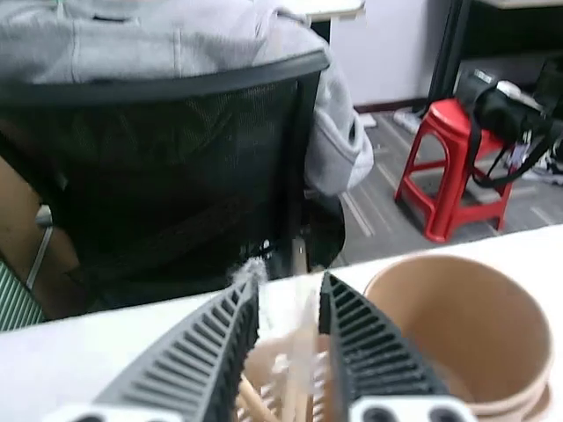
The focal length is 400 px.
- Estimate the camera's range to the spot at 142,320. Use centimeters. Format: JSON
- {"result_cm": 37.8}
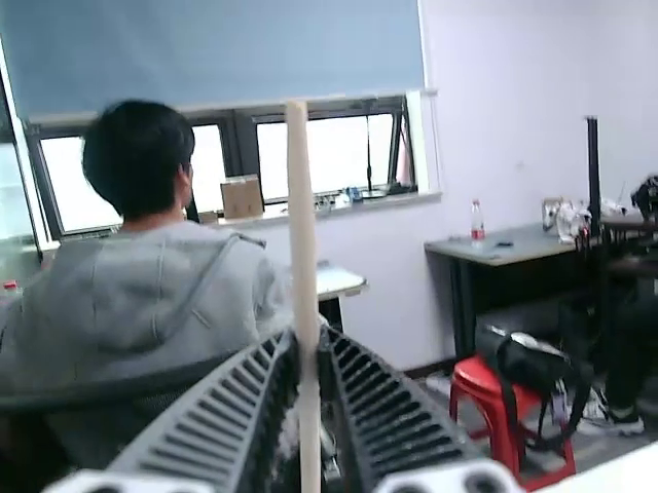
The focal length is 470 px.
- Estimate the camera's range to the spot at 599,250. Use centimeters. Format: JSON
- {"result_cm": 213.5}
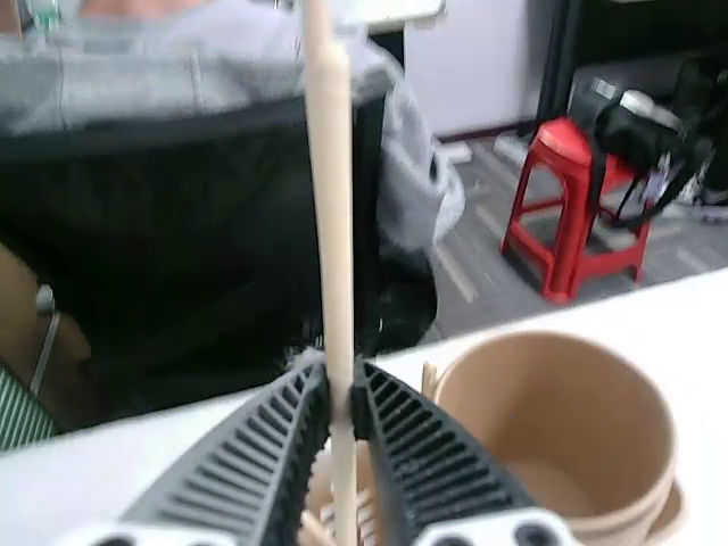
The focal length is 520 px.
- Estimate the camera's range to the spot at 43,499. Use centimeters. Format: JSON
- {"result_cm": 33.9}
